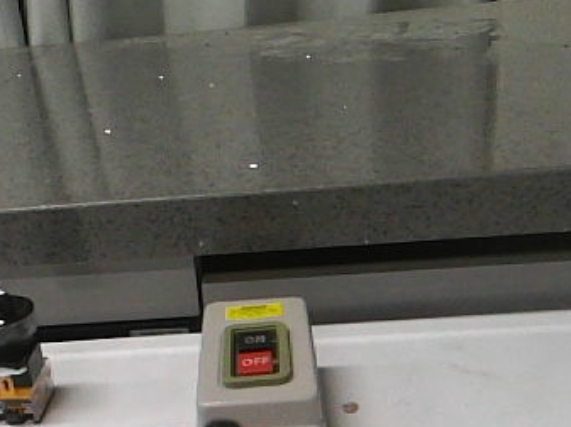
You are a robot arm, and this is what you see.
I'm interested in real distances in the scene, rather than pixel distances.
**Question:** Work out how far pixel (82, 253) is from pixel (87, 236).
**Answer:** ~1.2 cm

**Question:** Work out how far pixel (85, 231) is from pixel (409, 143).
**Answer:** ~21.8 cm

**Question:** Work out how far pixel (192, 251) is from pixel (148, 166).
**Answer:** ~8.0 cm

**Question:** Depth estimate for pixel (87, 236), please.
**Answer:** ~49.3 cm

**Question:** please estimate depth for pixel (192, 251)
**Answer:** ~50.0 cm

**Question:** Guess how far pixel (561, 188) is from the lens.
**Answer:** ~49.2 cm

